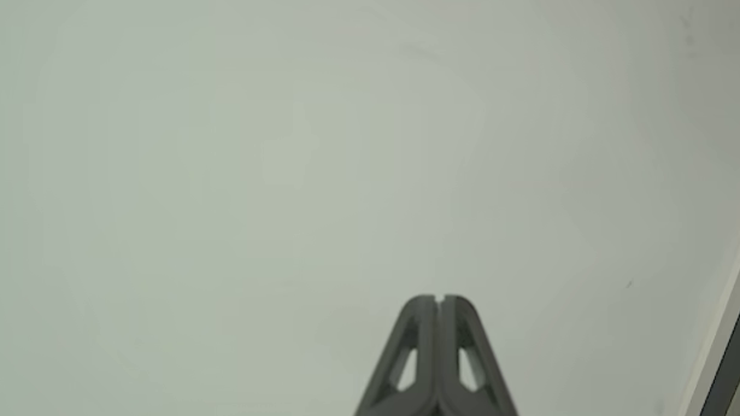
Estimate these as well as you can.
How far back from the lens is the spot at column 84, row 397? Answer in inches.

31 in

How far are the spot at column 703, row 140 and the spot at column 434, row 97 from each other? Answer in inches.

12 in

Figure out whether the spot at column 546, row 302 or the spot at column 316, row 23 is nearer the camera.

the spot at column 316, row 23

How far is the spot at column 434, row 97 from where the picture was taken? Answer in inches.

25 in

